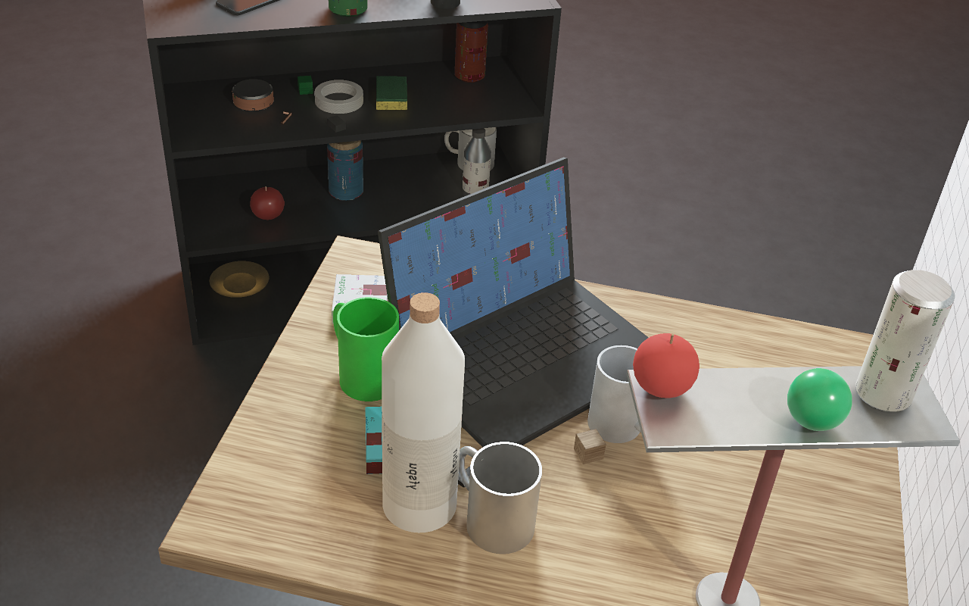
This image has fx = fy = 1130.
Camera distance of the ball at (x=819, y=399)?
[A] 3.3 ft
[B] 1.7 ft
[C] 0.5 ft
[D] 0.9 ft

A

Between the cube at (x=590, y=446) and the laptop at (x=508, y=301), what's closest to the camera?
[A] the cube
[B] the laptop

A

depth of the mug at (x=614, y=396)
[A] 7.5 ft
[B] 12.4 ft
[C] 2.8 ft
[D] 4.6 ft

D

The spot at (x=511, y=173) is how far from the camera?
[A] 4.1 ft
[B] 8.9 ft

B

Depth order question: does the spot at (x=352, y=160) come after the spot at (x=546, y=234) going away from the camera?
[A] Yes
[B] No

A

